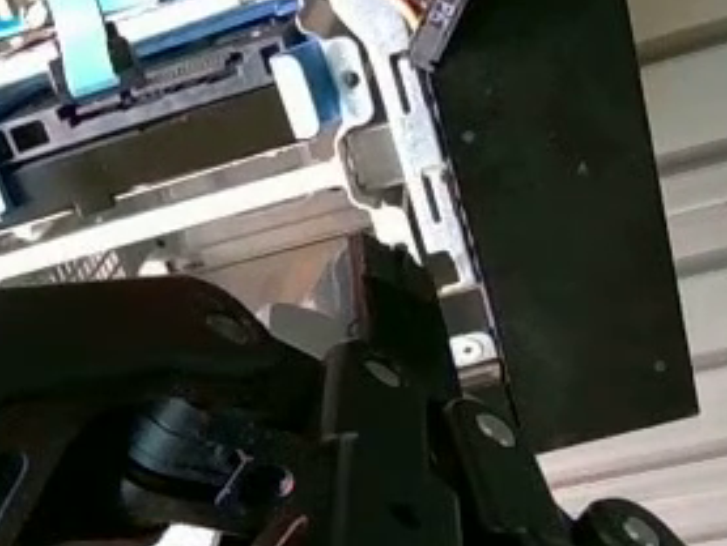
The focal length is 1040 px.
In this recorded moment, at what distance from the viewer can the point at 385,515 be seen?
0.305 ft

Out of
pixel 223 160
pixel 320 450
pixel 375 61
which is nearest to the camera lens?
pixel 320 450

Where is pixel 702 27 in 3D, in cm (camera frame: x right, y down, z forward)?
(10.9, -7.9, 35.3)

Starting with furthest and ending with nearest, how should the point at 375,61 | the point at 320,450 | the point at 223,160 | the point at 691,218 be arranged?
the point at 691,218, the point at 223,160, the point at 375,61, the point at 320,450

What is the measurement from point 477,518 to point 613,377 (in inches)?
4.16

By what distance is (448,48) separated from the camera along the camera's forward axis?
0.606 ft

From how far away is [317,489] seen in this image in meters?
0.098

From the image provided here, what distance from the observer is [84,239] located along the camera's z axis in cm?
22.5

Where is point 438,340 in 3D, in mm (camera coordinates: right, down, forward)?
(10, 10, 148)

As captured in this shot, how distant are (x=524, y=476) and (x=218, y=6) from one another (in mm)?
127

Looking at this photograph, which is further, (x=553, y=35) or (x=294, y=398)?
(x=553, y=35)

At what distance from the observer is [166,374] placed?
108 mm

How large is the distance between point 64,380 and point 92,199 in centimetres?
13.1

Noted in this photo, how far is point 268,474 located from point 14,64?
138 millimetres

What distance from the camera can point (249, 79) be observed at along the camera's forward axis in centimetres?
21.1

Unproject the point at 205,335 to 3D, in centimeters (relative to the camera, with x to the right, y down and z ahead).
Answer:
(-1.8, 0.7, 11.6)

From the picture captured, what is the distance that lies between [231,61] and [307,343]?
0.090m

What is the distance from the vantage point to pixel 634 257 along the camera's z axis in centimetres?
19.8

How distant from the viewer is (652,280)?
20.0cm

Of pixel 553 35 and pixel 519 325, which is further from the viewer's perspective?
pixel 519 325

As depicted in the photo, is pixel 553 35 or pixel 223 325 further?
pixel 553 35

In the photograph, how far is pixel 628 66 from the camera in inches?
7.26

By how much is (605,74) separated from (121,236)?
10.5 cm
